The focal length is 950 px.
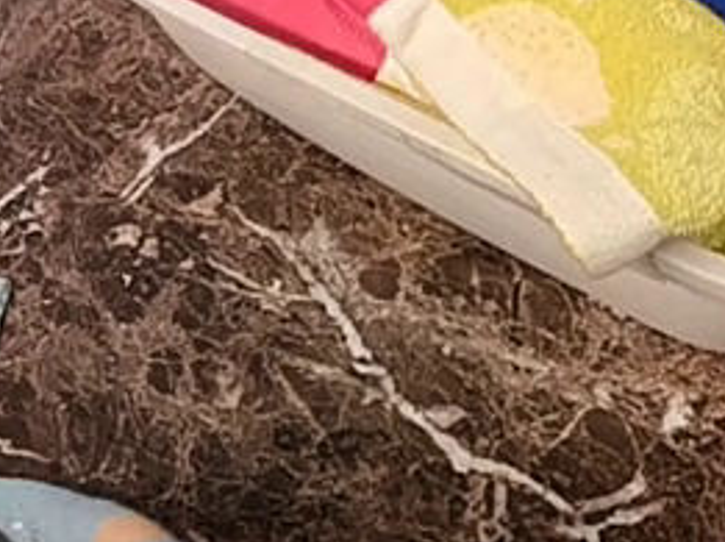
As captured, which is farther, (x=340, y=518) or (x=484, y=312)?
(x=484, y=312)

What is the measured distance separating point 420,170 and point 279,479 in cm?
10.9

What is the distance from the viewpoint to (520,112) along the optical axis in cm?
23.7

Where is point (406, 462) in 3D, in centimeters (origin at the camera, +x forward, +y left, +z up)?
(30.0, -1.4, -6.1)

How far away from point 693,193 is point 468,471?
0.128 metres

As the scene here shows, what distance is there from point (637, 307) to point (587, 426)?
0.136 ft

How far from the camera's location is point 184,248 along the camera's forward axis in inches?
14.52

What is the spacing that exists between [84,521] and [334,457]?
84mm

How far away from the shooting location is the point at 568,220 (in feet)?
0.686

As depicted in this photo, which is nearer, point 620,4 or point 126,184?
point 620,4

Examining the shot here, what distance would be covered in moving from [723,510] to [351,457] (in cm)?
12.0

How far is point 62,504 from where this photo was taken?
284mm

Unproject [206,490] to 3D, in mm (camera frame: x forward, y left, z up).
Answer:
(308, 52, -72)

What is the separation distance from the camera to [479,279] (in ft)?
1.096

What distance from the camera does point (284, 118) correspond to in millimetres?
367

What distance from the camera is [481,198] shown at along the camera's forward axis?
0.919 ft

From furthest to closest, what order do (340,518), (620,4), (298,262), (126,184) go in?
1. (126,184)
2. (298,262)
3. (340,518)
4. (620,4)

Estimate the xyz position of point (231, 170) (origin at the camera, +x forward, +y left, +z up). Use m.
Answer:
(0.387, 0.053, 0.041)

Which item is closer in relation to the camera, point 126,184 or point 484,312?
point 484,312

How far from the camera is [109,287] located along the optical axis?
36.6cm

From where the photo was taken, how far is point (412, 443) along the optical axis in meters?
0.303

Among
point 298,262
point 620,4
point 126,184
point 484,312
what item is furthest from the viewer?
point 126,184

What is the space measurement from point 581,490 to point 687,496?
3.3 centimetres
